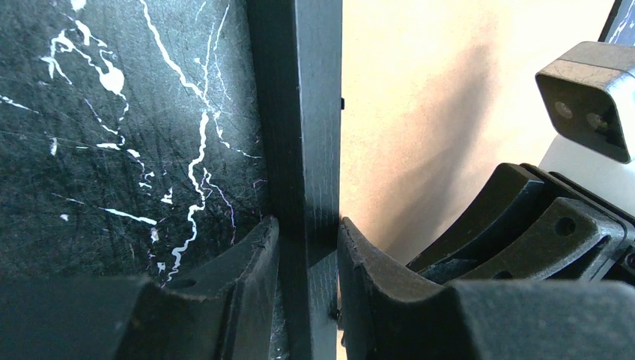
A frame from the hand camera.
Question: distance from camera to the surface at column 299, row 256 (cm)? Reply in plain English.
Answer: The camera is separated from the surface at column 299, row 256 by 14.3 centimeters.

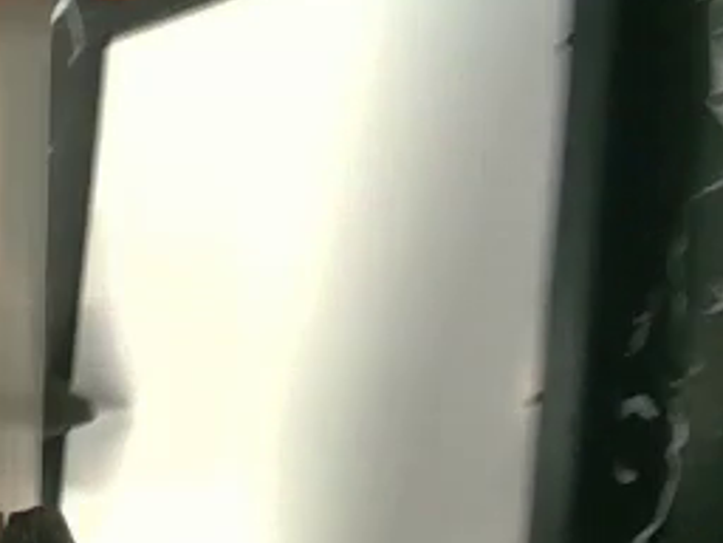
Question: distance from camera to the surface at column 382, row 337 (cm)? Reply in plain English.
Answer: The camera is separated from the surface at column 382, row 337 by 51.9 centimeters.

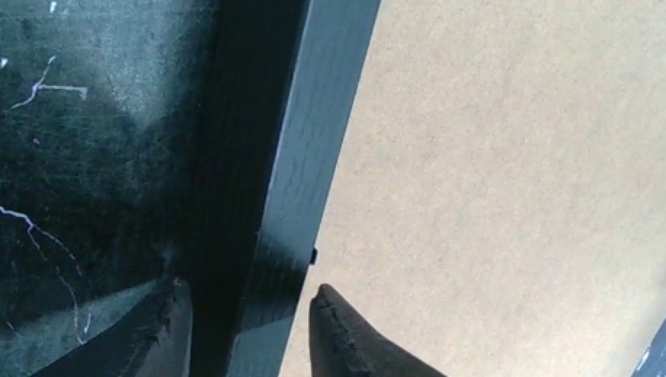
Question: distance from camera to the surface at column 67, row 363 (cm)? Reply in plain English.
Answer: The camera is separated from the surface at column 67, row 363 by 8.7 centimeters.

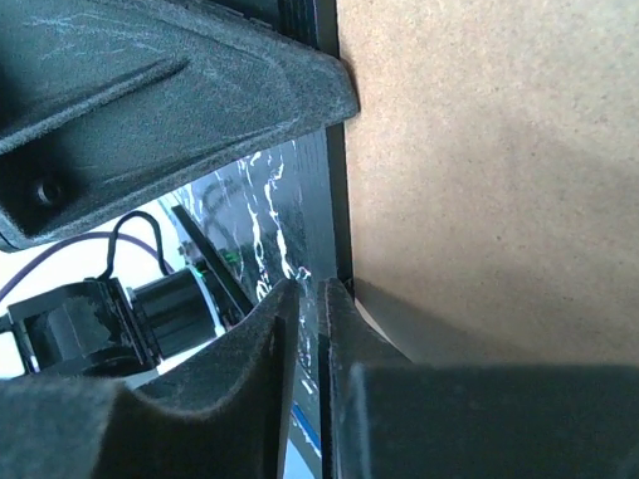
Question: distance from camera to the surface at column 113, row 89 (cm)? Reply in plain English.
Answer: The camera is separated from the surface at column 113, row 89 by 11.5 centimeters.

